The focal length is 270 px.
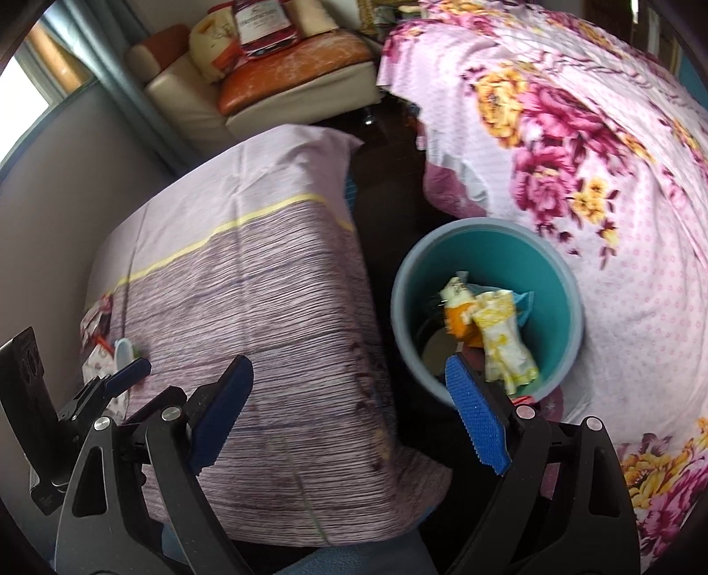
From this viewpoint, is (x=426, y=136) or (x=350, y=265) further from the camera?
(x=426, y=136)

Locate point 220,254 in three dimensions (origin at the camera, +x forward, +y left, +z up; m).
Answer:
(0.316, 0.163, 0.038)

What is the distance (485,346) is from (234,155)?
484 mm

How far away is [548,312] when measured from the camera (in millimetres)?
303

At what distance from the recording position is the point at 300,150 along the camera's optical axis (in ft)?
1.200

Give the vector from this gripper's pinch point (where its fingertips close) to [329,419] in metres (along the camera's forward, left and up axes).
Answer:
(0.083, 0.018, -0.078)

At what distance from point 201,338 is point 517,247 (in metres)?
0.413

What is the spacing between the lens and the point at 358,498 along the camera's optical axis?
17.7 cm

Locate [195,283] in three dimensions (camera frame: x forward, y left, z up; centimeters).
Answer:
(30.8, 19.6, 0.2)

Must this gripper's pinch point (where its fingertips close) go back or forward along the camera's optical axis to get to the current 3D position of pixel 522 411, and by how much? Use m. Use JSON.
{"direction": "back", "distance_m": 0.061}

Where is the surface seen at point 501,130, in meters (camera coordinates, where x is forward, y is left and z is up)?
(0.289, -0.211, 0.215)

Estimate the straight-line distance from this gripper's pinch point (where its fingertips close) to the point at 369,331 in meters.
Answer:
0.195

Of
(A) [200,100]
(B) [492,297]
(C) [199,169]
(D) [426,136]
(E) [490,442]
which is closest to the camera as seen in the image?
(E) [490,442]

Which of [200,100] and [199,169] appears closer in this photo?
[199,169]

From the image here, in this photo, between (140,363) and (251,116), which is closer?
(140,363)

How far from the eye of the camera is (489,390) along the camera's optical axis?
8.2 cm

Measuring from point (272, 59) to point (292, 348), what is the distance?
1.227 metres

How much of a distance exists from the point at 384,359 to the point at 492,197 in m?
0.300

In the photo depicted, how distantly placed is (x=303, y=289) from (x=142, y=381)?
269 millimetres

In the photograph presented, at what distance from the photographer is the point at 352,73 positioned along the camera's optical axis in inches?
32.08

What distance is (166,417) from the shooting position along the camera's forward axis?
0.063 metres

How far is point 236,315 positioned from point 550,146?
0.408m

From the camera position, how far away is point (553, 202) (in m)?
0.238

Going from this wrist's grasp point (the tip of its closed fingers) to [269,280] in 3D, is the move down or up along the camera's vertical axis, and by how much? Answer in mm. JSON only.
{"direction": "up", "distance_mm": 42}

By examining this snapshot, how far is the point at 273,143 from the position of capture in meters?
0.389

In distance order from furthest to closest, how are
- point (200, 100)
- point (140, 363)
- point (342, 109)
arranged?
point (342, 109) → point (200, 100) → point (140, 363)

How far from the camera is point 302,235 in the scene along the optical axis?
0.964ft
